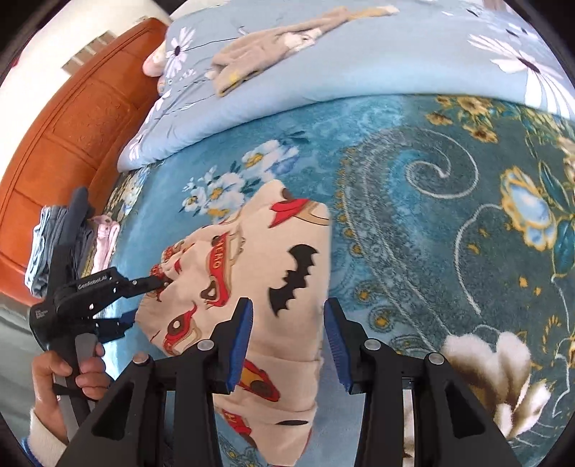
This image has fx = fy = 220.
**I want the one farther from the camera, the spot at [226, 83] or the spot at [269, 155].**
The spot at [226, 83].

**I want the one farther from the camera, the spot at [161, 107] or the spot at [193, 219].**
The spot at [161, 107].

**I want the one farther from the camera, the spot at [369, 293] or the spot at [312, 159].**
The spot at [312, 159].

